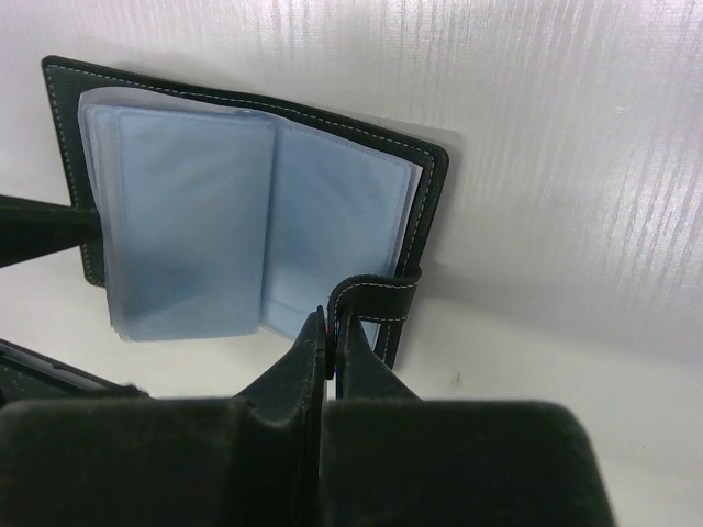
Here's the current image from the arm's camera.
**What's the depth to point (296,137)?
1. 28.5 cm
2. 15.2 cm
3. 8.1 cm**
2.

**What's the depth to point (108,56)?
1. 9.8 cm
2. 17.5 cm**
2.

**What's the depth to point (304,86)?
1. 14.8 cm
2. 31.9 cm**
1.

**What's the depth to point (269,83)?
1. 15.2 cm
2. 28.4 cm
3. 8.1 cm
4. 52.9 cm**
1.

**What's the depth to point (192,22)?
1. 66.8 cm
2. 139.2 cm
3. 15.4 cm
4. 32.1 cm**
3.

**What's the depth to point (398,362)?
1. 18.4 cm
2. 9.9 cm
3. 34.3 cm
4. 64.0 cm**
1.

